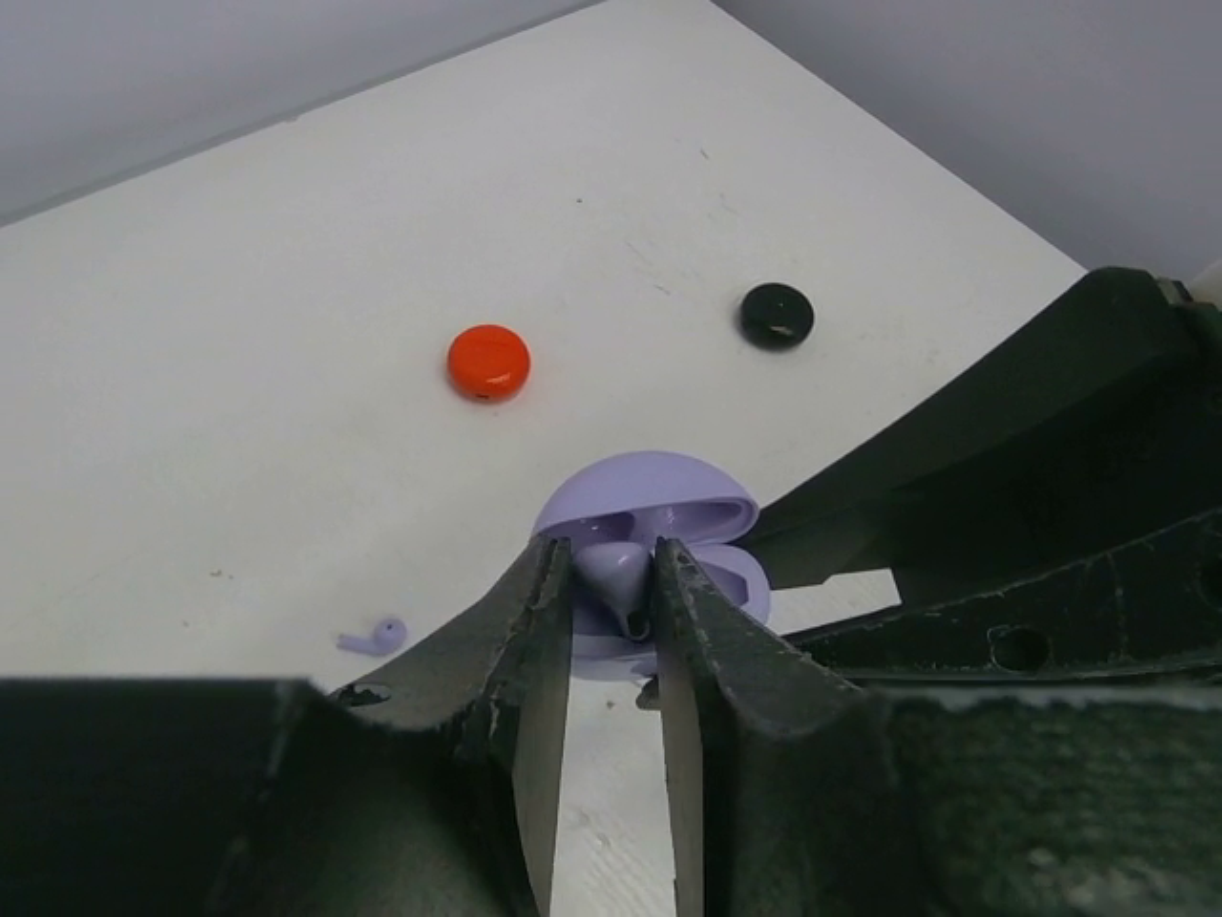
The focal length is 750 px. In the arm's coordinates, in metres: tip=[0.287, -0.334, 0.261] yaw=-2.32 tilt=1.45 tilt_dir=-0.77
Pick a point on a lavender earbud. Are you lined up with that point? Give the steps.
Lavender earbud: pixel (388, 635)
Spot straight below the gripper: (612, 556)
Offset right in the image ~ -0.081 m
Offset up in the image ~ 0.062 m (as if seen from straight overhead; perspective puts the point's pixel below the landing spot)
Image right, in the arm's axes = (cos(yaw), sin(yaw)) = (cos(-2.32), sin(-2.32)) = (-0.681, -0.732)
Image up, in the arm's axes = (-sin(yaw), cos(yaw)) = (0.732, -0.681)
Move = offset right * image right + offset up * image up = -0.081 * (-0.681, -0.732) + 0.062 * (0.732, -0.681) = (0.101, 0.017) m
Target = tip + move = (0.287, -0.334) + (0.101, 0.017) = (0.388, -0.317) m
Length of the move = sqrt(0.101**2 + 0.017**2) = 0.102 m
Lined up (within 0.02 m)? 0.102 >= 0.02, so no
